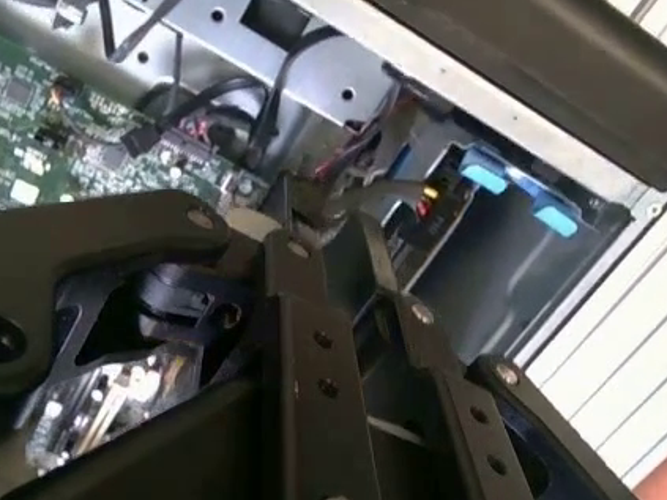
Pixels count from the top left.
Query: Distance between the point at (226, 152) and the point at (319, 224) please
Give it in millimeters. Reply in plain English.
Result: It's about 225 millimeters.
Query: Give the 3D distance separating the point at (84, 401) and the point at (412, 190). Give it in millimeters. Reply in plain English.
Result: approx 290 millimeters
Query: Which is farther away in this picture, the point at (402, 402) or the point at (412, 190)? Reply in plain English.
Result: The point at (412, 190).
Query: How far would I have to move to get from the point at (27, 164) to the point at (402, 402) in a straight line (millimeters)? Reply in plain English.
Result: About 308 millimeters.
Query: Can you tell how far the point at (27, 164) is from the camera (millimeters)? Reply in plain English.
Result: That's 340 millimeters.
